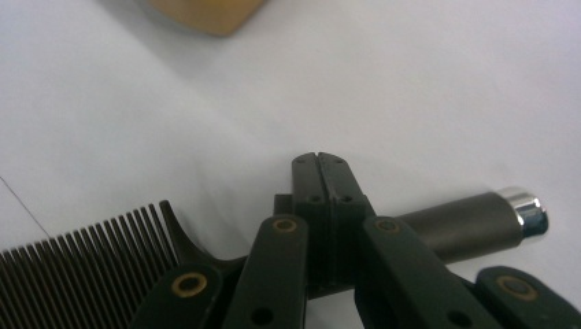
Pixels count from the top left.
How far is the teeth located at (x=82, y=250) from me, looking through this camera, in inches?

4.4 in

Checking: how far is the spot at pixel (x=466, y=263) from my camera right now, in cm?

9.0 cm

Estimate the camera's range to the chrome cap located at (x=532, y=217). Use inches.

3.9 in

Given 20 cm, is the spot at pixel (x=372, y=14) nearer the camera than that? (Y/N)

Y

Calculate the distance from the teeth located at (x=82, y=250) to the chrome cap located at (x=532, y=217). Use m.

0.160 m

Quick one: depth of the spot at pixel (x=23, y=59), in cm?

12.6 cm

